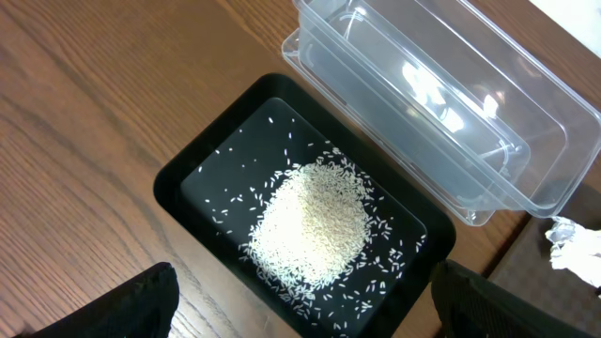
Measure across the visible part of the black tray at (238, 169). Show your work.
True span ≈ 28.6 cm
Edges: (211, 125), (408, 308)
Span in the image = √((408 − 211)² + (308 − 125)²) = 269 px
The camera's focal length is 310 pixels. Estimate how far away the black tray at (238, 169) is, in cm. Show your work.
Distance from the camera = focal length × true span / span in the image = 310 × 28.6 / 269 = 33.0 cm
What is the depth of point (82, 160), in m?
0.326
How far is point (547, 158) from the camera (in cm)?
32.4
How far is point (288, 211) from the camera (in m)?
0.337
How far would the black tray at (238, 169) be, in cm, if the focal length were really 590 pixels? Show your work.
Distance from the camera = focal length × true span / span in the image = 590 × 28.6 / 269 = 62.7 cm
